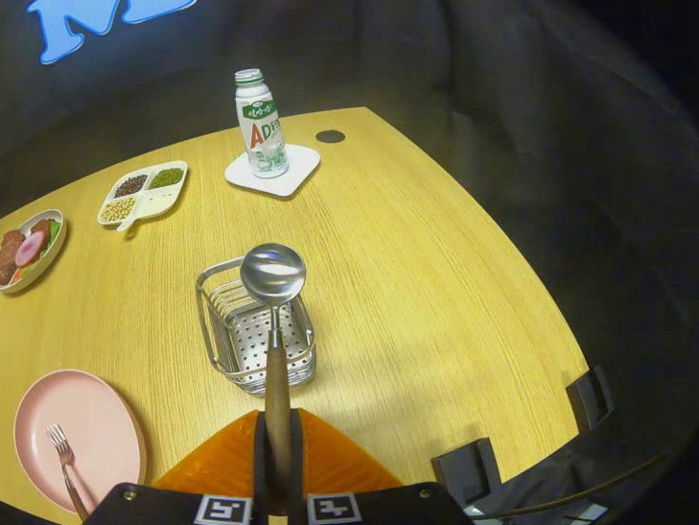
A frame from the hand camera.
Input: What's the straight distance from the pink plate at pixel 91,421 over to the divided snack tray at pixel 144,192 in meters? A rough figure will do.
Output: About 0.42 metres, straight-line.
Input: Estimate the camera's range to the white coaster at pixel 300,176. Measure in meters. A rough figure will do.
Output: Looks like 0.46 metres.
Input: What's the distance from my viewpoint to the surface at 257,402 in meters? A rough figure will do.
Output: About 0.25 metres.
Input: How far away from the viewer does the bottle at pixel 261,122 sit in meters? A rough figure will do.
Output: The bottle at pixel 261,122 sits about 0.38 metres away.
Input: Given the pink plate at pixel 91,421 and the divided snack tray at pixel 144,192, return the one farther from the camera.
Output: My answer is the divided snack tray.
Input: Depth estimate for the fork at pixel 64,463, please. Measure in meters. A rough figure will do.
Output: Depth: 0.15 metres.
